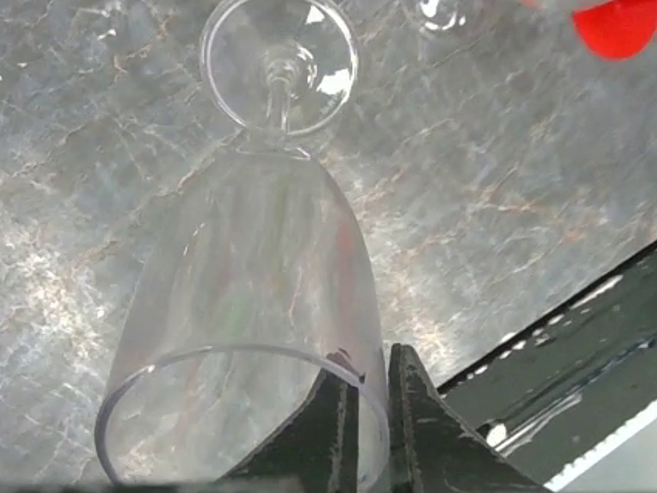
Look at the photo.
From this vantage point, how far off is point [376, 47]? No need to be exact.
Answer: I'd say 41cm.
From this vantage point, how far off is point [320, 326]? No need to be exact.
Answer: I'd say 13cm.
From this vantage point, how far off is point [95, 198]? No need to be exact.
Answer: I'd say 38cm.
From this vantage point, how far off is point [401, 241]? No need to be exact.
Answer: I'd say 43cm.
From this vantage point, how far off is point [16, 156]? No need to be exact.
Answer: I'd say 36cm.
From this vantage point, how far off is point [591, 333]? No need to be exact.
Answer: I'd say 48cm.
